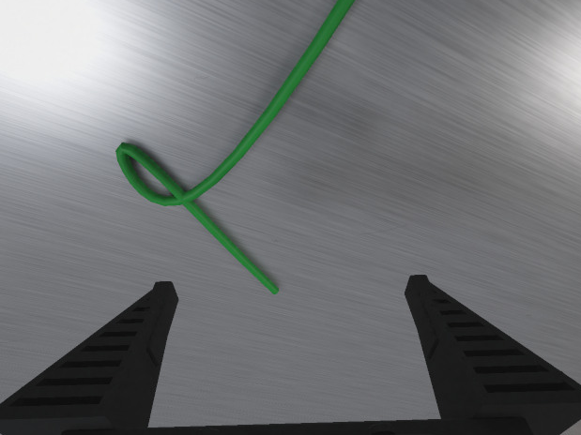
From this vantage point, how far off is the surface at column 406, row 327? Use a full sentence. The surface at column 406, row 327 appears at a camera distance of 0.231 metres.
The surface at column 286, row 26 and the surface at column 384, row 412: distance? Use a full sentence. As the crow flies, the surface at column 286, row 26 to the surface at column 384, row 412 is 0.348 metres.
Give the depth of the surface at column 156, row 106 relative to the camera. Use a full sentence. Looking through the camera, the surface at column 156, row 106 is about 0.131 metres away.
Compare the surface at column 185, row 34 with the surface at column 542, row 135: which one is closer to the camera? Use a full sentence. Looking at the surface at column 185, row 34 and the surface at column 542, row 135, what sits nearer the lens is the surface at column 185, row 34.
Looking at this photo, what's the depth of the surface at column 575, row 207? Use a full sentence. In camera coordinates, the surface at column 575, row 207 has a depth of 0.165 metres.
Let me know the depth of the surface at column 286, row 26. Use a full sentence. The distance between the camera and the surface at column 286, row 26 comes out to 0.114 metres.
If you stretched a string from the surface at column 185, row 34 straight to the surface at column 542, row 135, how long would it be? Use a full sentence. The distance of the surface at column 185, row 34 from the surface at column 542, row 135 is about 0.150 metres.
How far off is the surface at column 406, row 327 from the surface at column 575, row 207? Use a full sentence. The real-world distance between the surface at column 575, row 207 and the surface at column 406, row 327 is approximately 0.123 metres.
